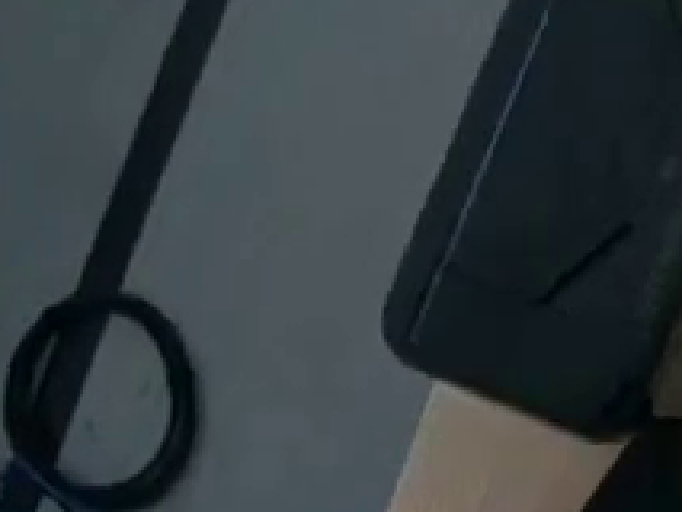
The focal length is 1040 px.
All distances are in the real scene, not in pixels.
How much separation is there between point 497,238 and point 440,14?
125.9cm

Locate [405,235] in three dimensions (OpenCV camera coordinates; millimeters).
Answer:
(82, -25, 1277)

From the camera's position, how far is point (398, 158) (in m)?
1.306

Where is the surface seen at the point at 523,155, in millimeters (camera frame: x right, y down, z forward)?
(19, -11, 107)

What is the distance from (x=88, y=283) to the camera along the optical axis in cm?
150.6

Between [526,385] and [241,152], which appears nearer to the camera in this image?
[526,385]

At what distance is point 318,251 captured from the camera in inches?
52.57

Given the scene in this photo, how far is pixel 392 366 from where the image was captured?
4.091 feet

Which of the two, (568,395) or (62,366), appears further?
(62,366)

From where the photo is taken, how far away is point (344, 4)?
1.402 metres

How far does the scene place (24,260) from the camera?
61.92 inches

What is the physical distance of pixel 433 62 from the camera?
1313 mm

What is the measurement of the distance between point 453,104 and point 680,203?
120.6 centimetres

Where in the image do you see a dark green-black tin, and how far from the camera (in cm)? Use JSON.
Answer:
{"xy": [606, 168], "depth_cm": 10.3}

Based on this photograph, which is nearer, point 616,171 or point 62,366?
point 616,171

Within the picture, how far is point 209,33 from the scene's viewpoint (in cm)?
150.0

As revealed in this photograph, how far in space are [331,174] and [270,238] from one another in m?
0.113
